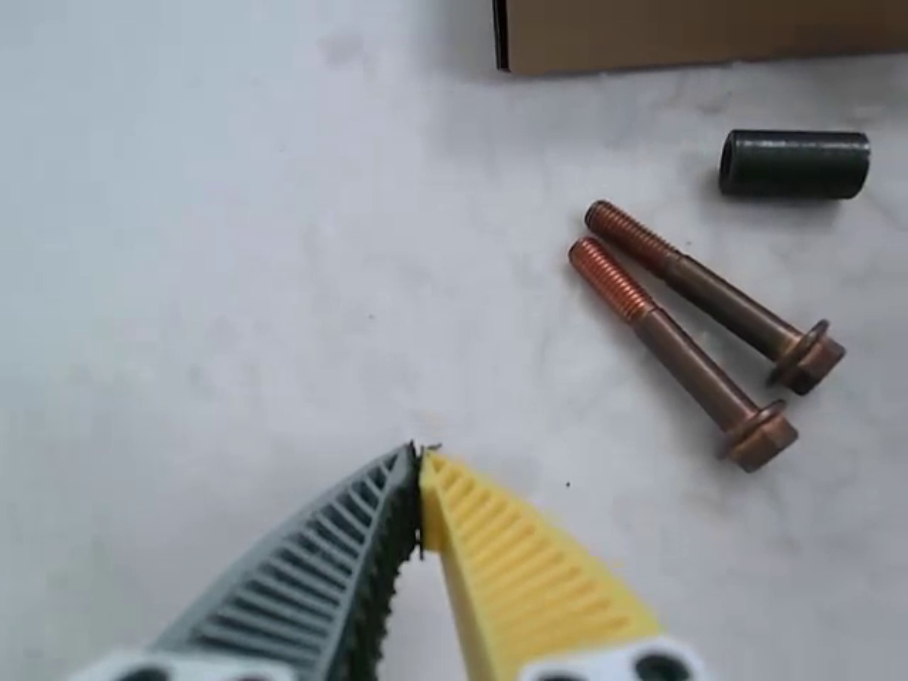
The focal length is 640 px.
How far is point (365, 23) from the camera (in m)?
0.233
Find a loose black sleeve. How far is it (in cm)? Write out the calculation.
Position in the image: (795, 163)
Edge pixels: (793, 198), (795, 131)
Apparent span = √((795 − 793)² + (198 − 131)²) = 67 px
Physical span ≈ 1.8 cm
Depth = focal length × physical span / apparent span = 640 × 1.8 / 67 = 17.2 cm
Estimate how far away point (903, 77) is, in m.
0.193
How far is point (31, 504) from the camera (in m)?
0.182
